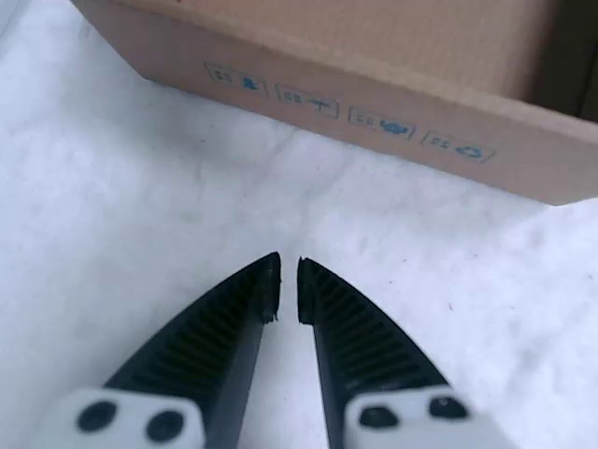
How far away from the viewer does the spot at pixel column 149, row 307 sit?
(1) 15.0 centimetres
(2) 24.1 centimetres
1

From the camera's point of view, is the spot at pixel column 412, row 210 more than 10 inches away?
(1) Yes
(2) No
2

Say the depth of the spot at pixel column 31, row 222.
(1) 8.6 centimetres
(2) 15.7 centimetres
2

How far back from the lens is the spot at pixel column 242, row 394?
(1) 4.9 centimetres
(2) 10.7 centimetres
2

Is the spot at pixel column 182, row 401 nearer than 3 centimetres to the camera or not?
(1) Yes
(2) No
2

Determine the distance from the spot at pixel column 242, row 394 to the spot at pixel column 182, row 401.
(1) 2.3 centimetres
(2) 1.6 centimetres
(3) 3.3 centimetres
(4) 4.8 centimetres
3

